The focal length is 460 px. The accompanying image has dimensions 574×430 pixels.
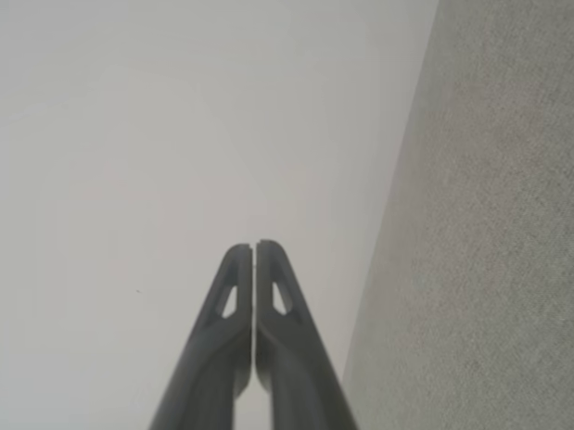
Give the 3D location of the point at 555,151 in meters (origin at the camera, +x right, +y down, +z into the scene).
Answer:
(0.122, -0.029, 0.216)

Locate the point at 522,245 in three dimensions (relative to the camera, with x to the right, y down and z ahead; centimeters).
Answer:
(11.8, 1.5, 24.3)

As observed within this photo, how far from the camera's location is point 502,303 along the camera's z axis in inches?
10.26

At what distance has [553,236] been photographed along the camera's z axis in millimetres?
218

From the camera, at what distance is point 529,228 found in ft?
0.776

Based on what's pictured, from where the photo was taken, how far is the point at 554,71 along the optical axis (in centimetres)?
21.7

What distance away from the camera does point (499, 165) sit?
26.4 cm

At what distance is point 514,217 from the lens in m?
0.249

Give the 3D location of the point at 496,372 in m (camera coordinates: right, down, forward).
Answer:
(0.114, 0.085, 0.268)

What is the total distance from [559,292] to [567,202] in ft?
0.132

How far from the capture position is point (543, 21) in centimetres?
22.5

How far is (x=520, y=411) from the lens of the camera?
245mm

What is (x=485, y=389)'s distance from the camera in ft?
0.912
